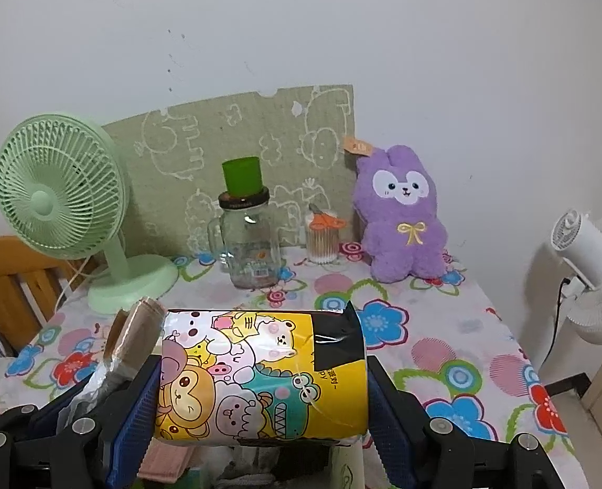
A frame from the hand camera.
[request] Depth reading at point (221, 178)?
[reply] Point (221, 178) sits about 21.8 inches away.
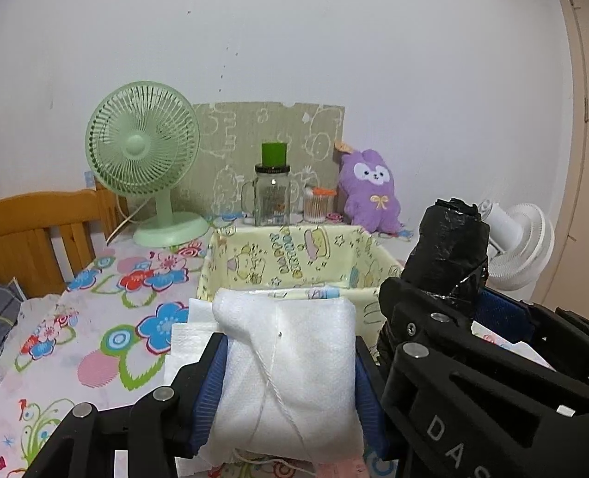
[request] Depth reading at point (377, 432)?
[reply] Point (377, 432) sits about 2.5 inches away.
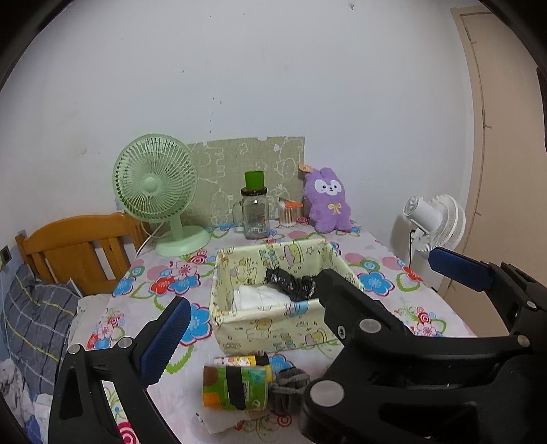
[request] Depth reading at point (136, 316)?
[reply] Point (136, 316) sits about 12.8 inches away.
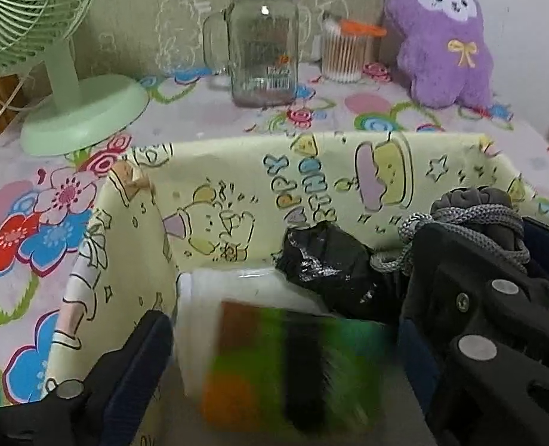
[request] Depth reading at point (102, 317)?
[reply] Point (102, 317) sits about 4.7 inches away.
